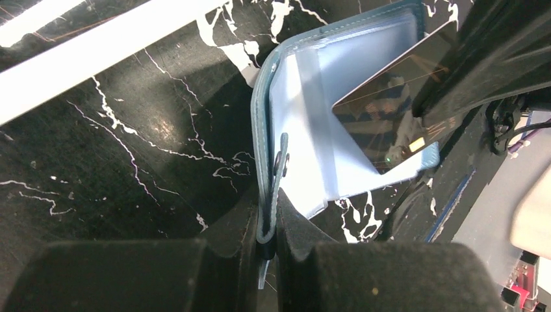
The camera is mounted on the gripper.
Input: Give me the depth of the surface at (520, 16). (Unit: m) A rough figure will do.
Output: Approx. 0.10m
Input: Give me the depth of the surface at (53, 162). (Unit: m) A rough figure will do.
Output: Approx. 0.10m
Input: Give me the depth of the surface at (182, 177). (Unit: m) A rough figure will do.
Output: Approx. 0.13m
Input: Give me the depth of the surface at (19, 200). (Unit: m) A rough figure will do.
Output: Approx. 0.10m
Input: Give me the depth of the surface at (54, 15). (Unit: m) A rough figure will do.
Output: Approx. 0.09m
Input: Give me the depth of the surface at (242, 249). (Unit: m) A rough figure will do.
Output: Approx. 0.07m
